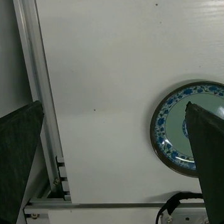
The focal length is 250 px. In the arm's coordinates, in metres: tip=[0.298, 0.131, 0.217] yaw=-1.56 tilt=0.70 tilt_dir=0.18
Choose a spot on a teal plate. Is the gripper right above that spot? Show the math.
Teal plate: pixel (177, 123)
Spot straight below the gripper: (139, 64)
Error right in the picture ~ 0.057 m
Error up in the picture ~ -0.088 m
Picture right, in the arm's axes = (cos(yaw), sin(yaw)) = (cos(-1.56), sin(-1.56)) = (0.011, -1.000)
Picture up, in the arm's axes = (-sin(yaw), cos(yaw)) = (1.000, 0.011)
Move = error right * picture right + error up * picture up = 0.057 * (0.011, -1.000) + (-0.088) * (1.000, 0.011) = (-0.087, -0.058) m
Target = tip + move = (0.298, 0.131) + (-0.087, -0.058) = (0.211, 0.073) m
Length of the move = sqrt((-0.087)**2 + (-0.058)**2) = 0.105 m
Lined up (within 0.02 m)? 0.105 >= 0.02, so no
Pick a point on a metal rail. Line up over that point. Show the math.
Metal rail: pixel (34, 65)
Spot straight below the gripper: (139, 64)
Error right in the picture ~ -0.176 m
Error up in the picture ~ -0.008 m
Picture right, in the arm's axes = (cos(yaw), sin(yaw)) = (cos(-1.56), sin(-1.56)) = (0.011, -1.000)
Picture up, in the arm's axes = (-sin(yaw), cos(yaw)) = (1.000, 0.011)
Move = error right * picture right + error up * picture up = -0.176 * (0.011, -1.000) + (-0.008) * (1.000, 0.011) = (-0.010, 0.176) m
Target = tip + move = (0.298, 0.131) + (-0.010, 0.176) = (0.288, 0.307) m
Length of the move = sqrt((-0.010)**2 + 0.176**2) = 0.176 m
Lined up already (within 0.02 m)? 0.176 >= 0.02, so no
